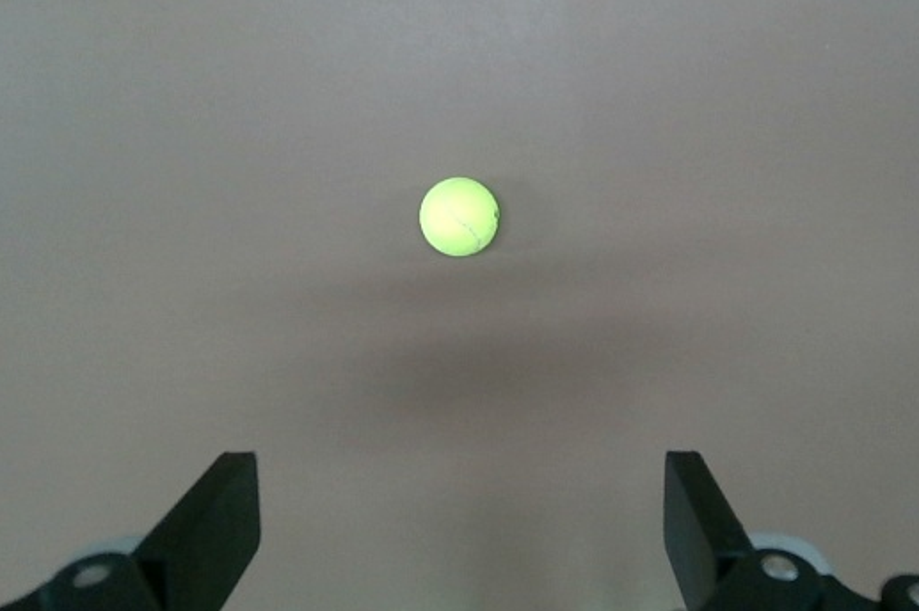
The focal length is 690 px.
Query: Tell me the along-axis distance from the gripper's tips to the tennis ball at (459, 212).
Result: Approximately 391 millimeters.
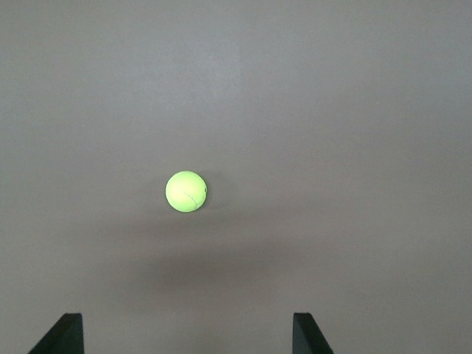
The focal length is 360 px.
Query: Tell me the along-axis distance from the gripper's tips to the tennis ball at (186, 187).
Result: Approximately 388 millimeters.
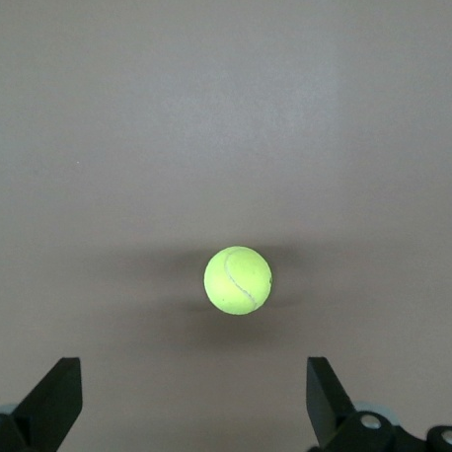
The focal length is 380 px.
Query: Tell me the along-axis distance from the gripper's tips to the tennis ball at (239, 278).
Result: Approximately 184 millimeters.
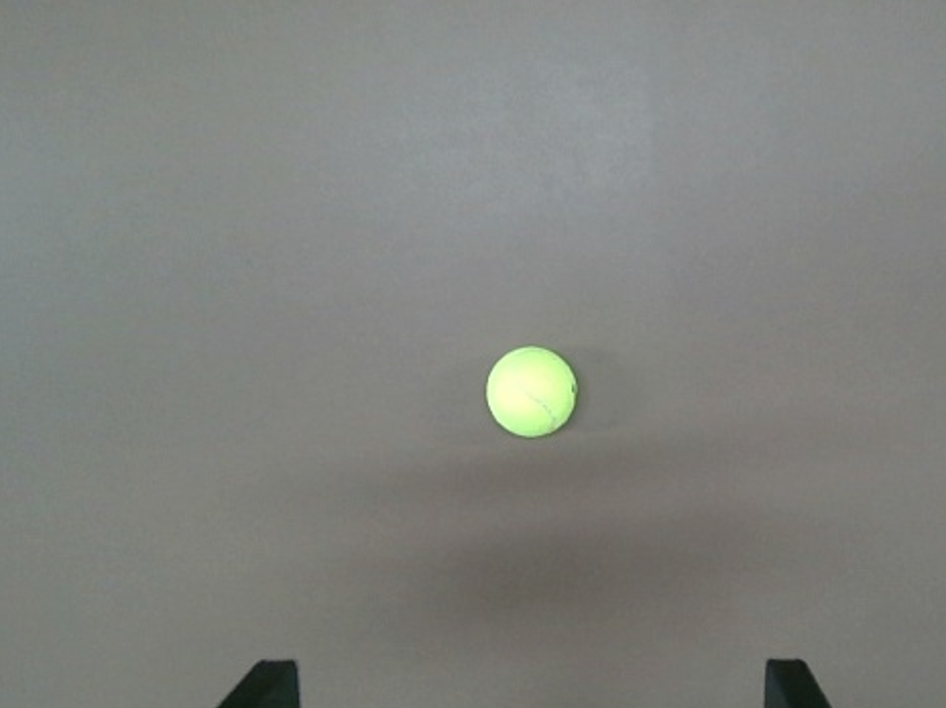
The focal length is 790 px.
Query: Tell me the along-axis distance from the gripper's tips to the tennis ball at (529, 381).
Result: Approximately 393 millimeters.
